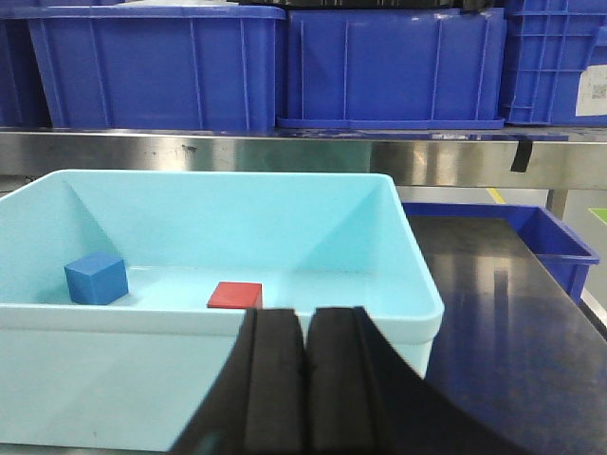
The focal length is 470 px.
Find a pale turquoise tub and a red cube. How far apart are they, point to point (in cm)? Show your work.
Pale turquoise tub: at (411, 248), depth ≈ 29.0 cm
Red cube: at (235, 294), depth ≈ 34.6 cm
Offset in the image plane ≈ 12.3 cm
Depth offset = 34.6 − 29.0 = 5.6 cm
Distance = √(offset in the image plane² + depth offset²) = √(12.3² + 5.6²) = 13.5 cm
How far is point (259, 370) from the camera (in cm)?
8.7
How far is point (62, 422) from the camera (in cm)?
26.7
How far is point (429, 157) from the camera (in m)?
0.584
